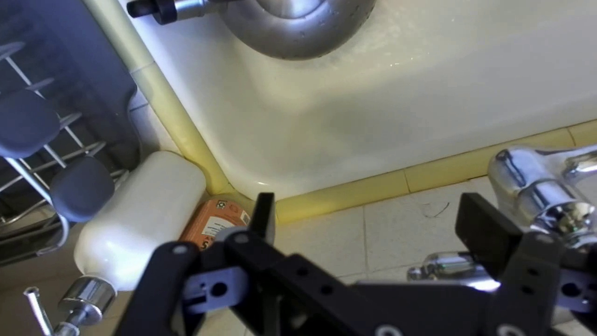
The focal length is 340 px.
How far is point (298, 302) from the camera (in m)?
0.082
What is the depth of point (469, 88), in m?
0.388
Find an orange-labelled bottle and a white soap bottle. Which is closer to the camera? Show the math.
Orange-labelled bottle: at (216, 221), depth ≈ 34.1 cm
White soap bottle: at (140, 214), depth ≈ 28.3 cm
Compare the depths: 28.3 < 34.1
Closer to the camera: white soap bottle
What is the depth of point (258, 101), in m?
0.469
